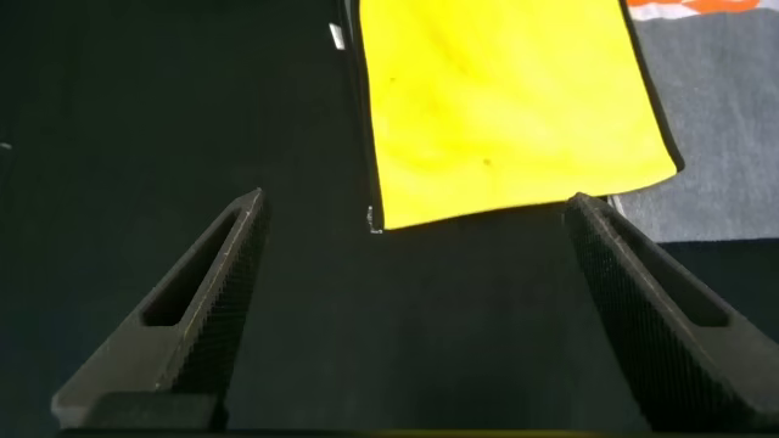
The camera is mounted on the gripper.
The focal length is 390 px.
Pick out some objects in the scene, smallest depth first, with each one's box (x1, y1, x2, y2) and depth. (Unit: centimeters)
yellow cloth: [359, 0, 677, 229], 39.1 cm
gray towel: [611, 9, 779, 242], 42.5 cm

